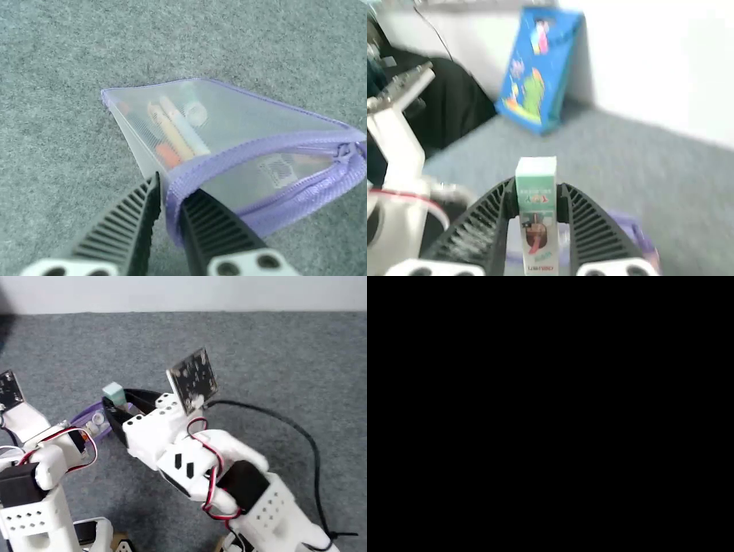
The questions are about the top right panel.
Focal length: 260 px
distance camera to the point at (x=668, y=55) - 45.3 centimeters
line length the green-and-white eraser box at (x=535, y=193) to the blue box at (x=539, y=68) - 52.6 centimeters
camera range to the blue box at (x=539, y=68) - 60.6 centimeters
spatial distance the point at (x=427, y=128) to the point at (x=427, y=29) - 55.6 centimeters
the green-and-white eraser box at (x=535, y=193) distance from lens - 11.6 centimeters
